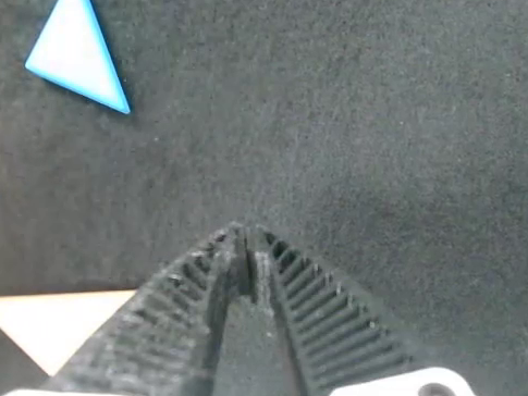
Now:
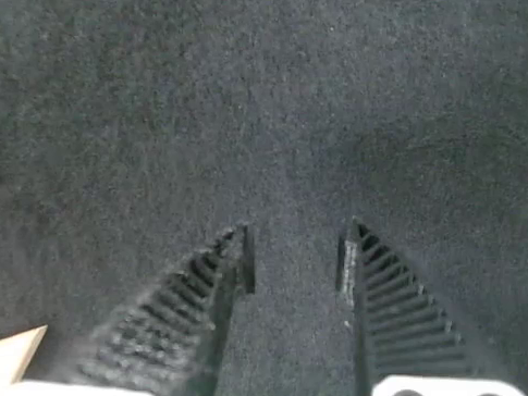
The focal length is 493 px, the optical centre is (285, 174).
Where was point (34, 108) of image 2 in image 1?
[196, 63]
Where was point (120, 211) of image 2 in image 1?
[253, 192]
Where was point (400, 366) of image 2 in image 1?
on the gripper
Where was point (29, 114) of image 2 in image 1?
[189, 69]
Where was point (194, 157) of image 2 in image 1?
[343, 159]
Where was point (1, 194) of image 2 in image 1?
[137, 139]
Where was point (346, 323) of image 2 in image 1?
hidden
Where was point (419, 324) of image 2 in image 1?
on the gripper
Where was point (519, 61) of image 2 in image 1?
out of view
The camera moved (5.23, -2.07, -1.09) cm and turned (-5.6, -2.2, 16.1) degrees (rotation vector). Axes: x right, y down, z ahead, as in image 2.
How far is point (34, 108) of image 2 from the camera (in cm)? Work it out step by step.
Same point in image 1: (196, 63)
Lens distortion: small
Without the rotation = (196, 63) rotated by (5.6, 2.2, -16.1) degrees = (179, 40)
Parallax in x = 179 − 34 = 145 px
Pixels from centre = 179 − 285 = -106 px
Depth = (focal length × move right − pixels from centre × move ahead) / parallax = (493 × 5.23 − (-106) × (-1.09)) / 145 = (2578.39 − 115.54) / 145 = 2462.85 / 145 = 17.0 cm
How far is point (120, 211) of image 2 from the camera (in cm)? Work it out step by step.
Same point in image 1: (253, 192)
Lens distortion: small
Without the rotation = (253, 192) rotated by (5.6, 2.2, -16.1) degrees = (271, 150)
Parallax in x = 271 − 120 = 151 px
Pixels from centre = 271 − 285 = -14 px
Depth = (focal length × move right − pixels from centre × move ahead) / parallax = (493 × 5.23 − (-14) × (-1.09)) / 151 = (2578.39 − 15.26) / 151 = 2563.13 / 151 = 17.0 cm
